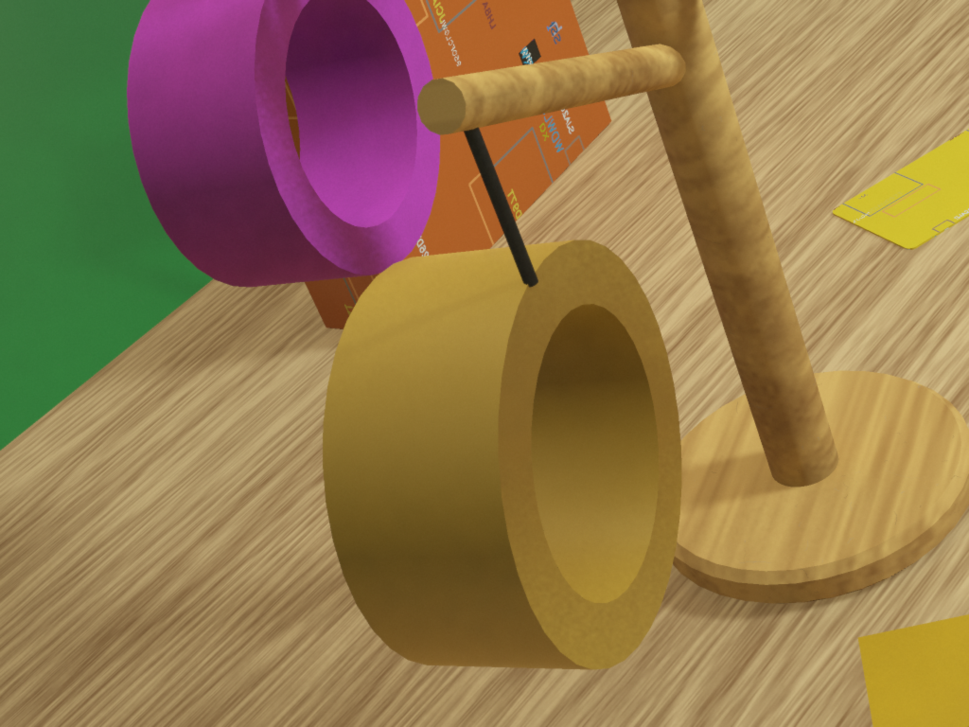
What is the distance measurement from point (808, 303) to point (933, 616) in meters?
0.19

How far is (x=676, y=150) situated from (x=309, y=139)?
6.10 inches

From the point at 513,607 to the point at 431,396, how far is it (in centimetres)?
5.3

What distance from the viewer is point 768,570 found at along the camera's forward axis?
0.53 m

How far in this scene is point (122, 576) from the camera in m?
0.68

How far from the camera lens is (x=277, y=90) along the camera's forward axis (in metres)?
0.51

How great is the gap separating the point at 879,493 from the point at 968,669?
0.11 meters

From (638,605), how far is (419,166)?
0.632ft

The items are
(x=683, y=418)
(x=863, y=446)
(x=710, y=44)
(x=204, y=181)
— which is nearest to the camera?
(x=710, y=44)

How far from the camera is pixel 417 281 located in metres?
0.43

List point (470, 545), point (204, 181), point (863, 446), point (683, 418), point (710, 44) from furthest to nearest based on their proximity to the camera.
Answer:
point (683, 418)
point (863, 446)
point (204, 181)
point (710, 44)
point (470, 545)

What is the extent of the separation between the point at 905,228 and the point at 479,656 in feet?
1.12

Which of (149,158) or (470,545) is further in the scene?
(149,158)

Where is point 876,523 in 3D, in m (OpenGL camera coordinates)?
(0.122, -0.050, -0.534)

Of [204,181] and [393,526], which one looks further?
[204,181]

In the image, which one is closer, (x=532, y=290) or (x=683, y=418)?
(x=532, y=290)

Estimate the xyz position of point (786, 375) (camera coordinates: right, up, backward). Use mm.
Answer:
(95, -4, -537)

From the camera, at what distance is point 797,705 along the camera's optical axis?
503mm

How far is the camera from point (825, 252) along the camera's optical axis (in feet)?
2.29

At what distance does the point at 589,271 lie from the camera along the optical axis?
1.432 ft

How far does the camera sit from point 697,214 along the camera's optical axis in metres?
0.51

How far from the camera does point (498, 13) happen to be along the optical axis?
791 millimetres

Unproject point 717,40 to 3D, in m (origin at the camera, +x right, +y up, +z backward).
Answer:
(0.123, 0.171, -0.904)
